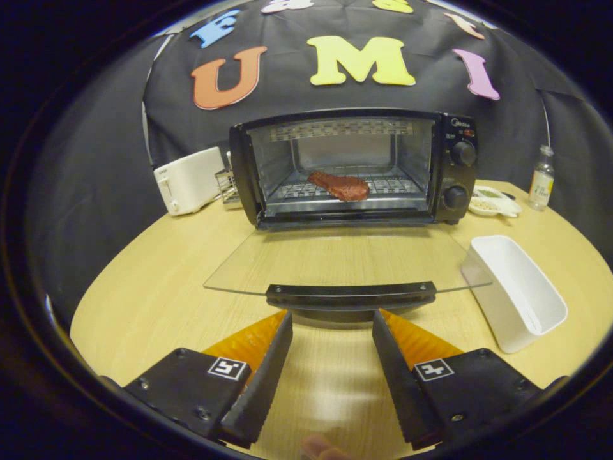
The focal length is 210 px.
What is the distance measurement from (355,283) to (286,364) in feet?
0.39

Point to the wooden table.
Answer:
(145, 300)

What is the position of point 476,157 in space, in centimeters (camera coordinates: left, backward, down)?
(-22.2, -18.6, -11.6)

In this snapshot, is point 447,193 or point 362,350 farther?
point 447,193

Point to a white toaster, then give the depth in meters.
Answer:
[189, 180], 0.451 meters

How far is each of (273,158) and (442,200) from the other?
282mm

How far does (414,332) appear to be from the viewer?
3.77 inches

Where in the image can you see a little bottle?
(541, 177)

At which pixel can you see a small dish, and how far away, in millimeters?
(495, 201), 296 millimeters

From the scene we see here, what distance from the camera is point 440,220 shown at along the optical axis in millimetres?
260

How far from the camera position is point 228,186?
0.49 meters

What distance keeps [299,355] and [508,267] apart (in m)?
0.25

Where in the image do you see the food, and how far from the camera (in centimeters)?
[339,186], 29.4 centimeters

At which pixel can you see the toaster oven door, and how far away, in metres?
(343, 259), 0.249 metres

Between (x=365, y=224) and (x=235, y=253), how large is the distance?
0.20 metres

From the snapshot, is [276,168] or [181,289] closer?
[181,289]

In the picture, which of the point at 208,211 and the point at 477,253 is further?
the point at 208,211

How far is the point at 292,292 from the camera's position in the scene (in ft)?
0.47

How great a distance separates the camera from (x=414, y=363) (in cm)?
6.6

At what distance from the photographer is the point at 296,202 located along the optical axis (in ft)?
1.04

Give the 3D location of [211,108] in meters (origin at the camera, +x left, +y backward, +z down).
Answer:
(0.382, -0.571, -0.513)

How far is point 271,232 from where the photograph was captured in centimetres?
33.3

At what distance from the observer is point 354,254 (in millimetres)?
254
